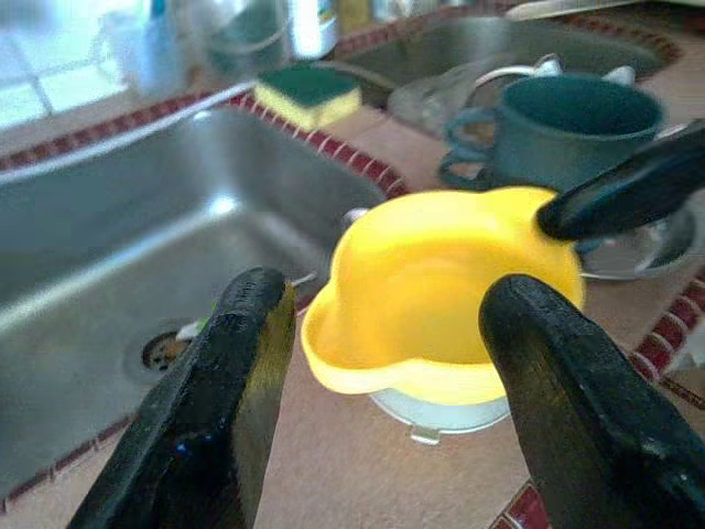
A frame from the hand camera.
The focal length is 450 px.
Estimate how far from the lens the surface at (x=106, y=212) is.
47.7 cm.
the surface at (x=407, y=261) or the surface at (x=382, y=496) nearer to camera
The surface at (x=382, y=496).
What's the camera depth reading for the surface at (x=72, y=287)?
48.3 cm.
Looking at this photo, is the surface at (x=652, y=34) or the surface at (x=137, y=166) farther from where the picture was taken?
The surface at (x=652, y=34).
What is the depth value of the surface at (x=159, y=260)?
52.4 cm.
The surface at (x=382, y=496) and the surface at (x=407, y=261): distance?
11.2 cm.
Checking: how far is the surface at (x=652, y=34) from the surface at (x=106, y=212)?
71.4 cm.
